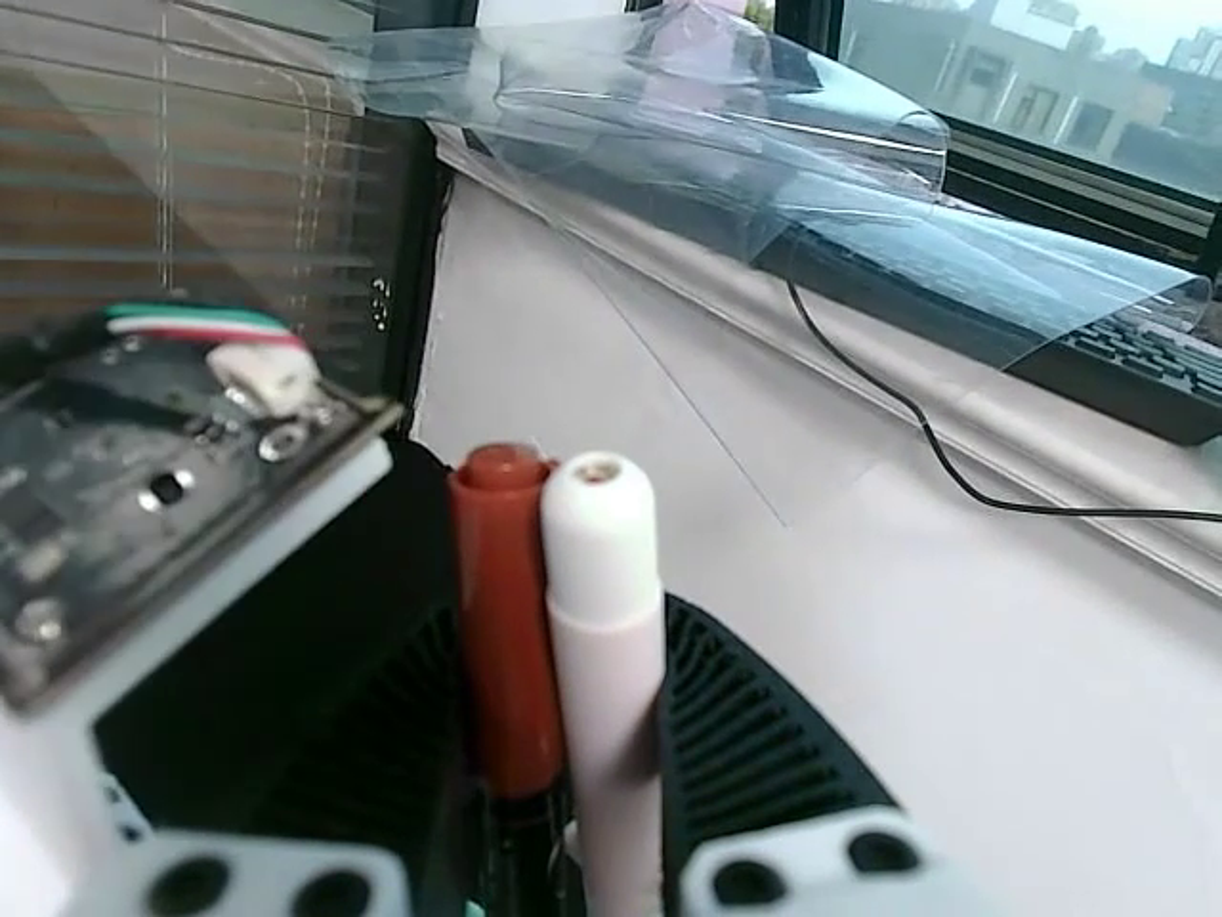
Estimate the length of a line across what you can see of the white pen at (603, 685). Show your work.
True span ≈ 1.3 cm
Edge pixels: (557, 689), (664, 680)
Apparent span = √((664 − 557)² + (689 − 680)²) = 107 px
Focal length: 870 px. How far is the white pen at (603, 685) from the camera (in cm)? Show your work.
Distance = focal length × true span / apparent span = 870 × 1.3 / 107 = 10.6 cm
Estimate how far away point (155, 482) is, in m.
0.116
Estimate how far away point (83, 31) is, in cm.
48.5
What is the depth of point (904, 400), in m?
0.446
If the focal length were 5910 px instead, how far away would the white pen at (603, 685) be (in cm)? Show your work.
Distance = focal length × true span / apparent span = 5910 × 1.3 / 107 = 71.8 cm
